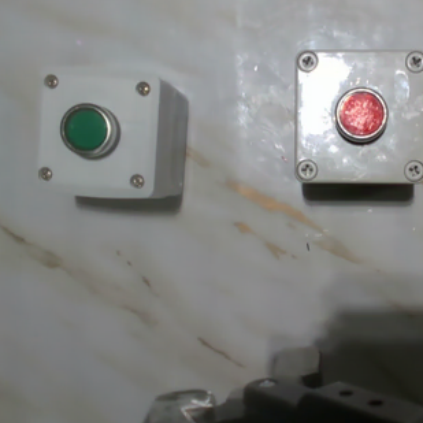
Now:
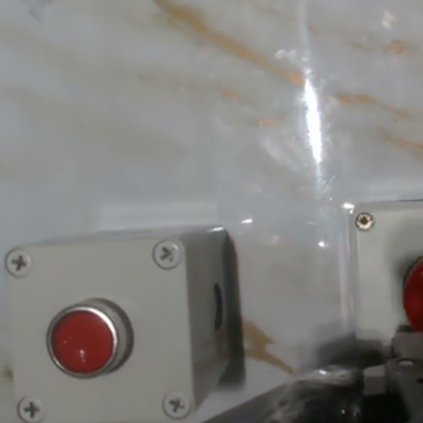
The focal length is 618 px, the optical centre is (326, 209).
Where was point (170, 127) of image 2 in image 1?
out of view
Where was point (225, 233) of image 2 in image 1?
hidden
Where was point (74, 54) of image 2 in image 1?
out of view
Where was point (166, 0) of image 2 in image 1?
out of view
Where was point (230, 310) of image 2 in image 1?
hidden
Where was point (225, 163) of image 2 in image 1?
[413, 28]
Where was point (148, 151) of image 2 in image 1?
[354, 14]
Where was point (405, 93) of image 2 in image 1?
out of view
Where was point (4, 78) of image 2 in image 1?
out of view
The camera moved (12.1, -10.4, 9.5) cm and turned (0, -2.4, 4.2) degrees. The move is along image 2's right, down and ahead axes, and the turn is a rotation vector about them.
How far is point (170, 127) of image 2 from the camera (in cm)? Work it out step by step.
In image 1: out of view, so can't triangulate
Estimated depth ~ 32.7 cm
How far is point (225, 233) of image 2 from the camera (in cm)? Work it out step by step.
In image 1: hidden, so can't triangulate
Estimated depth ~ 32.7 cm
